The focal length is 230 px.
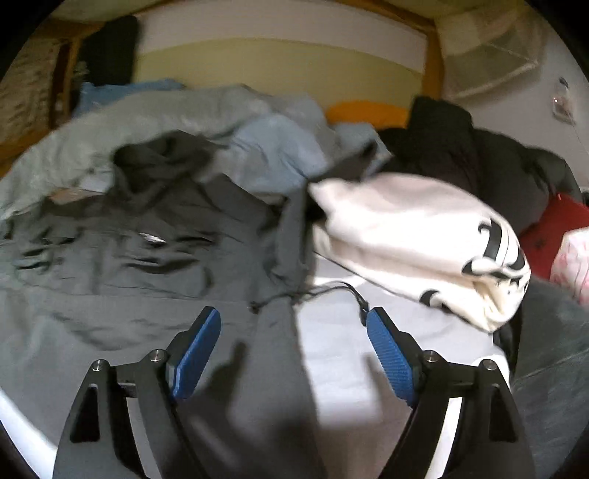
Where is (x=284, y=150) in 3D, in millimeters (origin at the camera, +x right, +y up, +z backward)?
(-22, 223, -483)

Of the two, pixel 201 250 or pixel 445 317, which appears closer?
pixel 445 317

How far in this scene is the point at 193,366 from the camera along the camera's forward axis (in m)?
0.08

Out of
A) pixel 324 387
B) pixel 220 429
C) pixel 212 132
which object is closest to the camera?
pixel 220 429

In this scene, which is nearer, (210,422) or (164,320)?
(210,422)

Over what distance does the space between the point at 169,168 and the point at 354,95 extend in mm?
858

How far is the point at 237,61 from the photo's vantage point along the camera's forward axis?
71.2 centimetres

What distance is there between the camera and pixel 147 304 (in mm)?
169

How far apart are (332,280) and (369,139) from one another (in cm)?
57.6

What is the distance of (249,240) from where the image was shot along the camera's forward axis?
0.866 feet

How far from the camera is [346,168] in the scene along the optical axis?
25.4 centimetres

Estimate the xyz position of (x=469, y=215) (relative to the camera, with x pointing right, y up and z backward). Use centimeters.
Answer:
(18.5, 3.5, -18.4)

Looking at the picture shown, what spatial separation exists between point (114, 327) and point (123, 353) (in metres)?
0.03

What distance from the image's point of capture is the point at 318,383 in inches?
5.47

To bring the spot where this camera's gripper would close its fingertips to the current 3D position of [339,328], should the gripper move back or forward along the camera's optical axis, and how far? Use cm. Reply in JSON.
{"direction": "forward", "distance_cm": 5.7}

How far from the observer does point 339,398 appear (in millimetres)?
128

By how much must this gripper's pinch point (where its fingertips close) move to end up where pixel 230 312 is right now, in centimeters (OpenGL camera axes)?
(-5.2, -1.5, -4.5)

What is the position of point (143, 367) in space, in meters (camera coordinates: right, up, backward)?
(-0.055, -0.043, -0.061)

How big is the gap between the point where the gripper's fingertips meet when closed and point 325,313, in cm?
7.9

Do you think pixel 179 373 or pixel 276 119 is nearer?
pixel 179 373

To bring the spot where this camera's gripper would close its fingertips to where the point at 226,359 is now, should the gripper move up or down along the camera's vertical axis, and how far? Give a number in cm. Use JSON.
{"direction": "down", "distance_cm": 4.1}

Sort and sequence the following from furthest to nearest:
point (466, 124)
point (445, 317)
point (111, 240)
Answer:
point (466, 124) > point (111, 240) > point (445, 317)

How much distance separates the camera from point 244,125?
55.1 cm

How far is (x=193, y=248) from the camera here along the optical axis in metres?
0.25

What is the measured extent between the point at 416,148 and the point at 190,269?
1.568 feet

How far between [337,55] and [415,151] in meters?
0.73

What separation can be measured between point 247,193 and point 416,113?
0.46 metres
